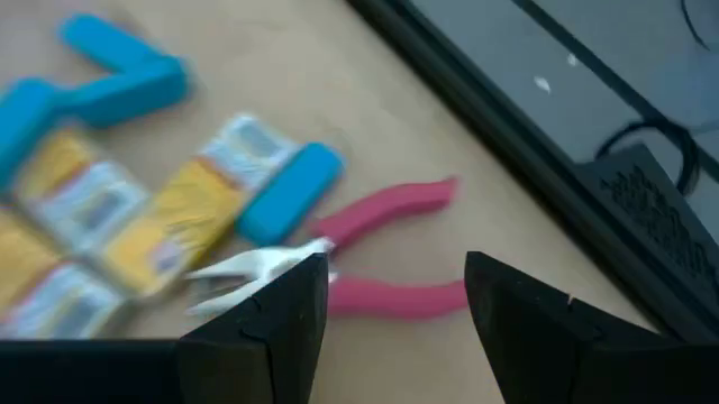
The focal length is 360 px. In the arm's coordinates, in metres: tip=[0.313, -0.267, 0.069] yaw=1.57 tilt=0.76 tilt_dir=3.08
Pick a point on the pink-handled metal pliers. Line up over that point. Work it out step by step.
Pink-handled metal pliers: at (361, 296)
Where the gripper would land: (380, 291)
Offset right in the picture ≈ -0.008 m
Offset up in the picture ≈ -0.002 m
Picture right, in the arm's axes = (cos(yaw), sin(yaw)) = (cos(1.57), sin(1.57)) = (0.001, 1.000)
Picture up, in the arm's axes = (-sin(yaw), cos(yaw)) = (-1.000, 0.001)
Move = offset right × picture right + offset up × picture up = -0.008 × (0.001, 1.000) + (-0.002) × (-1.000, 0.001) = (0.002, -0.008) m
Target = tip + move = (0.313, -0.267) + (0.002, -0.008) = (0.315, -0.275) m
Distance to move = √(0.002² + (-0.008)²) = 0.008 m
Lined up before the move (within 0.02 m)? 0.008 < 0.02, so yes
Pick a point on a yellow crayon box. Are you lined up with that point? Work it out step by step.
Yellow crayon box: at (191, 212)
Where the gripper would land: (380, 291)
Offset right in the picture ≈ -0.085 m
Offset up in the picture ≈ 0.034 m
Picture right, in the arm's axes = (cos(yaw), sin(yaw)) = (cos(1.57), sin(1.57)) = (0.001, 1.000)
Picture up, in the arm's axes = (-sin(yaw), cos(yaw)) = (-1.000, 0.001)
Move = offset right × picture right + offset up × picture up = -0.085 × (0.001, 1.000) + 0.034 × (-1.000, 0.001) = (-0.034, -0.085) m
Target = tip + move = (0.313, -0.267) + (-0.034, -0.085) = (0.279, -0.352) m
Distance to move = √((-0.034)² + (-0.085)²) = 0.092 m
Lined up (within 0.02 m)? 0.092 ≥ 0.02, so no
